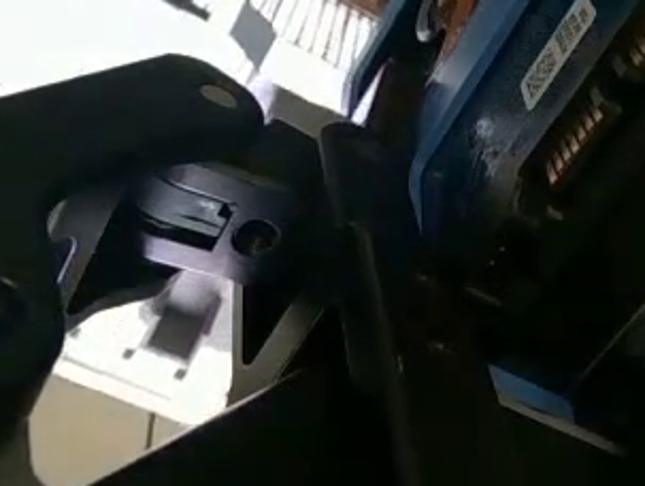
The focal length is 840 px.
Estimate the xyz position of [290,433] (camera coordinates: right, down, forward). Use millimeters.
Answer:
(-3, 17, 76)

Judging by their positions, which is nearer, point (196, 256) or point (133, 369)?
point (196, 256)

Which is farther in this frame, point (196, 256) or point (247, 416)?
point (196, 256)

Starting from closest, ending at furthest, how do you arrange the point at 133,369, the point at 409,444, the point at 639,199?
the point at 409,444 < the point at 639,199 < the point at 133,369

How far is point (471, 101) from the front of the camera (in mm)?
116

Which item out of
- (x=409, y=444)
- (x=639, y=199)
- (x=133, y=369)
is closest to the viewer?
(x=409, y=444)

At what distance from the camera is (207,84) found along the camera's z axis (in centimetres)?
10.6

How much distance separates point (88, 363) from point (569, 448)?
58.9cm

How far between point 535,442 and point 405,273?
0.023 meters

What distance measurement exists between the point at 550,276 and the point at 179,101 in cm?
4.8

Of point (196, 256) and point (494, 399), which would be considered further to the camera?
point (196, 256)

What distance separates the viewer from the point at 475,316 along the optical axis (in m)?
0.102

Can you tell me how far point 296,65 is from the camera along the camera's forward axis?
30.9 centimetres

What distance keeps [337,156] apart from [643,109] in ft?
0.129

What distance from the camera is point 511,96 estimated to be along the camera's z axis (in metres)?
0.105

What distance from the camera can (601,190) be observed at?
3.61 inches

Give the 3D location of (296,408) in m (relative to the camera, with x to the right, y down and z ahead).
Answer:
(-0.002, 0.015, 0.079)

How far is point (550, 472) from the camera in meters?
0.085

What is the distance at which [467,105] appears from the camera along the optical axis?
11.7 centimetres

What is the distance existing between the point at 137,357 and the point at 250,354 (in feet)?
1.798

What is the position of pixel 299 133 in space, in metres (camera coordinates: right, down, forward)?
(-0.003, -0.015, 0.116)

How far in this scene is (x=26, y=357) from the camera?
6.7cm

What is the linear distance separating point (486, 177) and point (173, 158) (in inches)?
1.50
